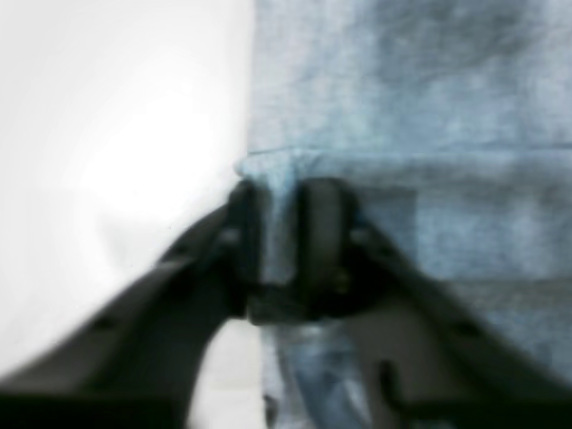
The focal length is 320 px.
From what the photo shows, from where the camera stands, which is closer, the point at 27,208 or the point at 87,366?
the point at 87,366

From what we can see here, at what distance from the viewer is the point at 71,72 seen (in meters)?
0.11

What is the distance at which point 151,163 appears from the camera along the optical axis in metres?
0.12

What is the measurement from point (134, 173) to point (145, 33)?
0.158 ft

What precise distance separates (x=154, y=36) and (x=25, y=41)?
0.04 metres

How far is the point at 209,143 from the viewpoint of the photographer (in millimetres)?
120

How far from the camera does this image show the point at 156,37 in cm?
10.9

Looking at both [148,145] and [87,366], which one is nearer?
[87,366]

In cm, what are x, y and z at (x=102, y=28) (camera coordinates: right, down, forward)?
(-6.0, -6.1, 10.7)

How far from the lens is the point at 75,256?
130mm

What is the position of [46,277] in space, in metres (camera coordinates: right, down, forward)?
(-0.097, 0.026, 0.132)

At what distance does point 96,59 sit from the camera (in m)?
0.11

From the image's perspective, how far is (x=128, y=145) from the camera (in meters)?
0.12

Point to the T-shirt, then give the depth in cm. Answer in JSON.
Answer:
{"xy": [471, 118], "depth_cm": 11.7}

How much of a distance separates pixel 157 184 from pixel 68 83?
4.4cm

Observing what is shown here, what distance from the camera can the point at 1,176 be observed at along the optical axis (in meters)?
0.12

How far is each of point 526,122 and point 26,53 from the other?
175mm

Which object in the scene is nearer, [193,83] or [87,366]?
[87,366]
